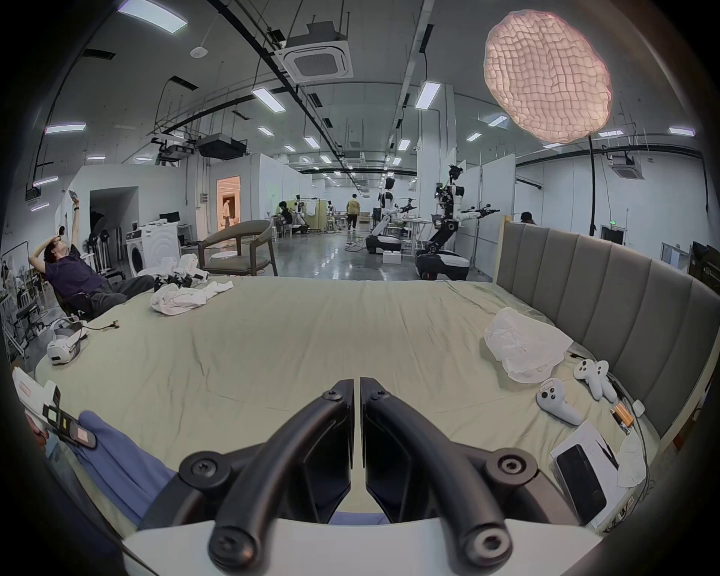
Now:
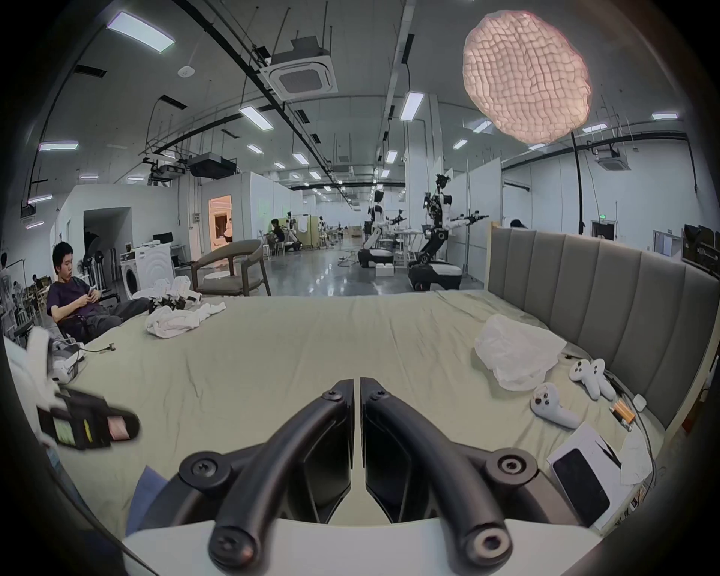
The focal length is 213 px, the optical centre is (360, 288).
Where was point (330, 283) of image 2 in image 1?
[335, 268]
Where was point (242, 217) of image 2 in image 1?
[250, 198]
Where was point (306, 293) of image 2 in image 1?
[312, 276]
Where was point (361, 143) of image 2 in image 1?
[373, 129]
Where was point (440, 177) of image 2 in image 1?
[453, 167]
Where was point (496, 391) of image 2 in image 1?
[504, 382]
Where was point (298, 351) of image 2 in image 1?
[308, 332]
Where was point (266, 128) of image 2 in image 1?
[278, 110]
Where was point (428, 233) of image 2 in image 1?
[437, 223]
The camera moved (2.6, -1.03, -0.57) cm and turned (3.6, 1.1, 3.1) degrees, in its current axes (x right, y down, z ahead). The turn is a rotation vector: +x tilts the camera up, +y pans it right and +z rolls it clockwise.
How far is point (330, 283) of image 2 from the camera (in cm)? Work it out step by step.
Match in image 1: (335, 268)
Lens distortion: small
With the camera's turn undone = (335, 268) rotated by (-3.6, -1.1, -3.1) degrees = (330, 283)
Disparity in x = 330 - 330 = 0 px, too small to triangulate
Estimated depth ≈ 335.0 cm
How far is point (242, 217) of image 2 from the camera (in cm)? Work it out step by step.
Match in image 1: (250, 198)
Lens distortion: too large to triangulate
Estimated depth ≈ 627.6 cm
